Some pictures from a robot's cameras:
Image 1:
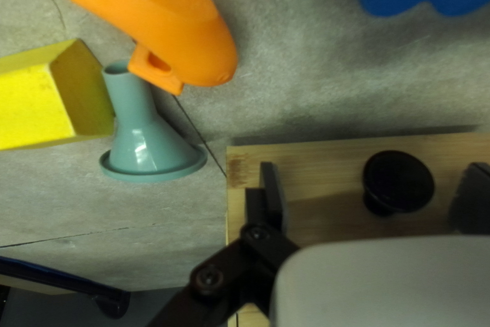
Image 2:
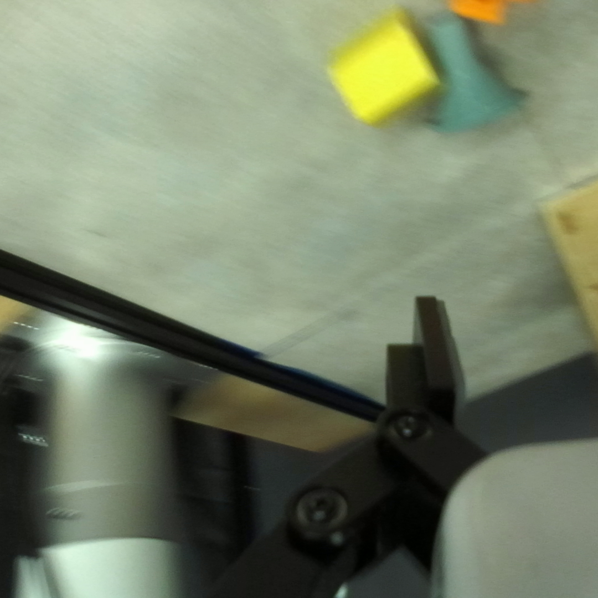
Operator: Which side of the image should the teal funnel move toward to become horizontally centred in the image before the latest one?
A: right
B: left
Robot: A
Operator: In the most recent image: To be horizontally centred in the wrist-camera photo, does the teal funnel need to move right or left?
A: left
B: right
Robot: A
